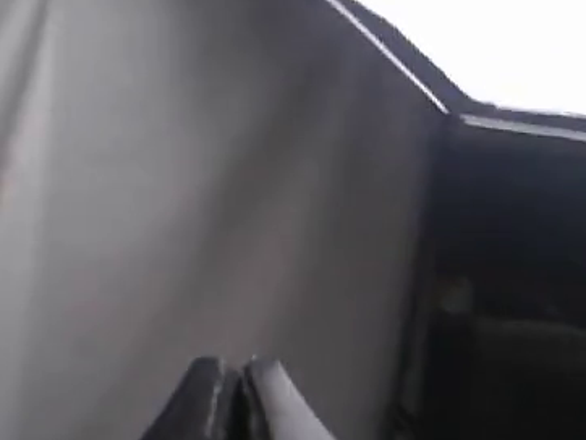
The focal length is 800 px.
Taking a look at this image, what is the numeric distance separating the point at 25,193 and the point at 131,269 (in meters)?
0.153

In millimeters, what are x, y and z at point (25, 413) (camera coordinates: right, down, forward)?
(-320, 232, 931)

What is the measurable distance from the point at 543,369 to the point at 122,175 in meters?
2.539

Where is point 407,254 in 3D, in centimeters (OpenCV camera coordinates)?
(14.5, 4.5, 103.5)

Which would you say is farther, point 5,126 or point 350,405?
point 350,405

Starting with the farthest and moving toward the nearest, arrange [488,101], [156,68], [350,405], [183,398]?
[350,405]
[156,68]
[488,101]
[183,398]

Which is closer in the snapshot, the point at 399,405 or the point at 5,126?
the point at 5,126

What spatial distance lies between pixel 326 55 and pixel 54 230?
0.384m

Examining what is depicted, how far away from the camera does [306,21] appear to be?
3.130ft

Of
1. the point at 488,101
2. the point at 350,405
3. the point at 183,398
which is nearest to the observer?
the point at 183,398

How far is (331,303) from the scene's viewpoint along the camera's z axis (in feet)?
3.329

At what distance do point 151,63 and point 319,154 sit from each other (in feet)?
0.754

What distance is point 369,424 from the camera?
104.9 cm

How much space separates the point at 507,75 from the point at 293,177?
0.301 metres

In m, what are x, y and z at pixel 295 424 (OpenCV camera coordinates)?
(0.000, 0.024, 0.093)

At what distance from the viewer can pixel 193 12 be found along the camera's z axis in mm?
924

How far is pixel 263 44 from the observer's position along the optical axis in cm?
94.6

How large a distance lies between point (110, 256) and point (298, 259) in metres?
0.232

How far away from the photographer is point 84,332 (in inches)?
37.03

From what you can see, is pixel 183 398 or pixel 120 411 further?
pixel 120 411

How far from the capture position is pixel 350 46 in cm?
97.3

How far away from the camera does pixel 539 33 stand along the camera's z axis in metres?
0.676

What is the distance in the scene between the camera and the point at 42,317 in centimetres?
92.6
